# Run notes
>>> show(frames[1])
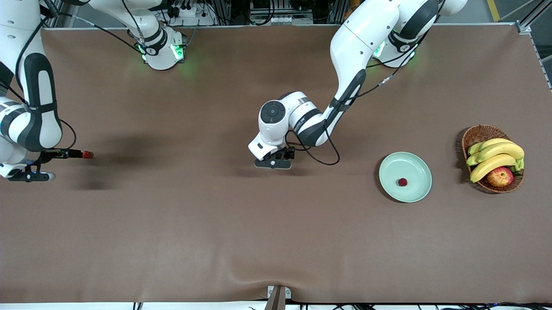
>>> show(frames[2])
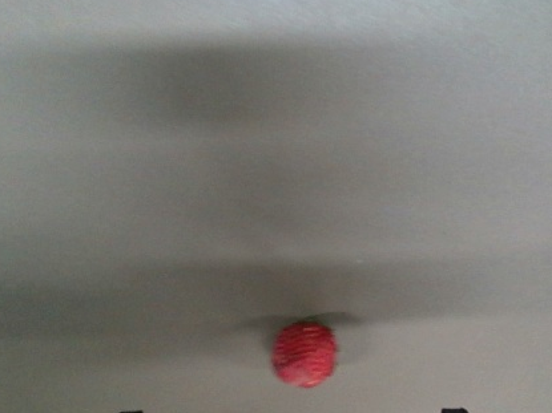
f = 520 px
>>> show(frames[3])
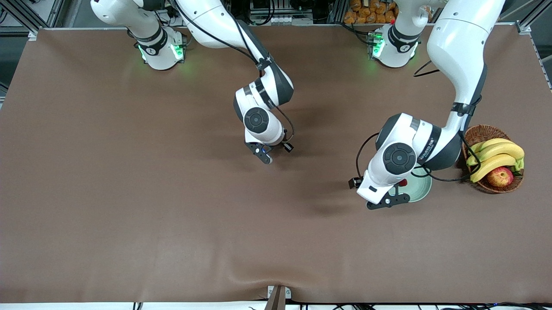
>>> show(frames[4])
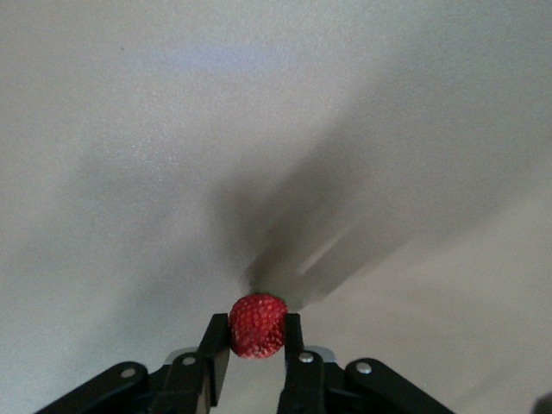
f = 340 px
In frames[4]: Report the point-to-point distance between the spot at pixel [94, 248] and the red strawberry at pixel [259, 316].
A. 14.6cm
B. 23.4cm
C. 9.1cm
C
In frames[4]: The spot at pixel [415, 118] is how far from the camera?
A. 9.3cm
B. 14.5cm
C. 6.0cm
B
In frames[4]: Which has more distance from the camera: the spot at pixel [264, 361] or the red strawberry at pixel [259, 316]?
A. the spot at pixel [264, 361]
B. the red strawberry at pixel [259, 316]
A
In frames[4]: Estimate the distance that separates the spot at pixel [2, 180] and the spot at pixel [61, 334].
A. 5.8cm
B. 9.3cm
B
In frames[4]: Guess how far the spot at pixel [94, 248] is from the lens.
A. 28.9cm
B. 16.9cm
B
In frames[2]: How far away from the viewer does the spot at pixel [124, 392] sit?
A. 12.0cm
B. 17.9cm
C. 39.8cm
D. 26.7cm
D
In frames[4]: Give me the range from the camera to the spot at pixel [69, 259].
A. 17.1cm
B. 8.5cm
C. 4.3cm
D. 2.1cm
A
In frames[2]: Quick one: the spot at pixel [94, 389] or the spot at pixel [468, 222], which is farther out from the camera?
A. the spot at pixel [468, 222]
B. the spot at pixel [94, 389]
B
